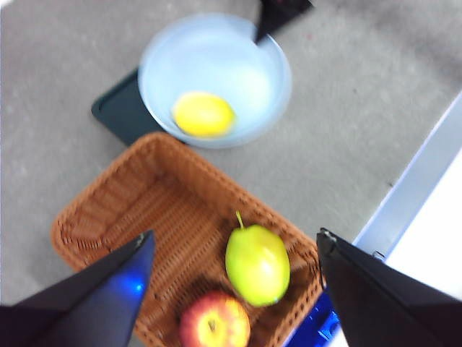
The true width of the large green fruit is 0.078m.
The actual distance between the large green fruit at (257, 258) and the lemon at (203, 115) is close to 0.213m.
The depth at the lemon at (203, 115) is 0.458m.
For the light-blue plate versus the brown wicker basket, closer to the camera is the brown wicker basket.
The estimated depth of the large green fruit from the camera is 0.355m.
